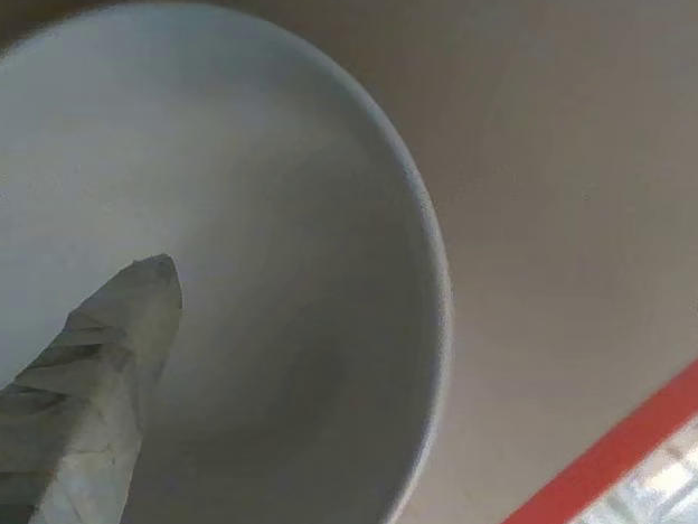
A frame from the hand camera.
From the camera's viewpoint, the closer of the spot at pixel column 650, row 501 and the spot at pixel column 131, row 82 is the spot at pixel column 131, row 82.
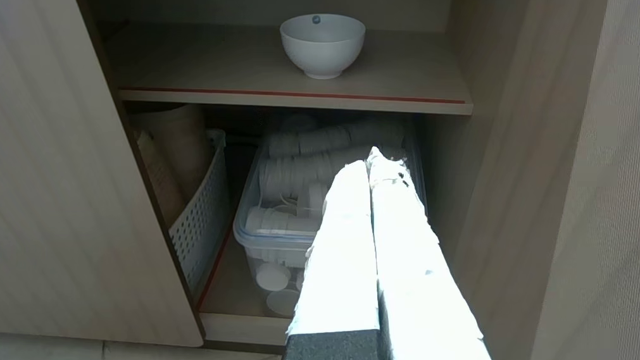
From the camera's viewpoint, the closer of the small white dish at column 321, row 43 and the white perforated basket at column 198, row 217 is the small white dish.
